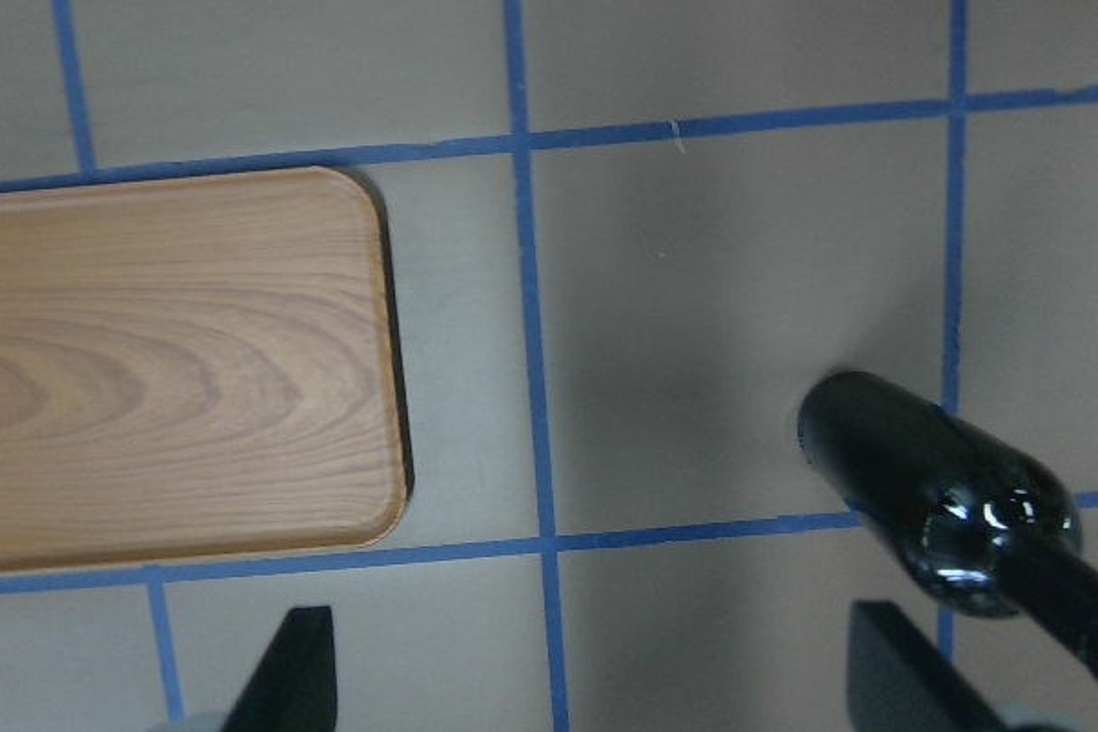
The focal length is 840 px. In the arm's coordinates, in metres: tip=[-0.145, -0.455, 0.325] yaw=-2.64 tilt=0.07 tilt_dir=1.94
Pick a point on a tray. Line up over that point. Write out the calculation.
Tray: at (164, 365)
Where the gripper would land: (546, 323)
Gap right in the picture ≈ -0.223 m
Gap up in the picture ≈ -0.022 m
Picture right, in the arm's axes = (cos(yaw), sin(yaw)) = (cos(-2.64), sin(-2.64)) = (-0.877, -0.481)
Picture up, in the arm's axes = (-sin(yaw), cos(yaw)) = (0.481, -0.877)
Move = gap right × picture right + gap up × picture up = -0.223 × (-0.877, -0.481) + (-0.022) × (0.481, -0.877) = (0.185, 0.127) m
New position = tip + move = (-0.145, -0.455) + (0.185, 0.127) = (0.040, -0.328) m
Distance to move = √(0.185² + 0.127²) = 0.224 m
Lined up already (within 0.02 m)? 0.224 ≥ 0.02, so no
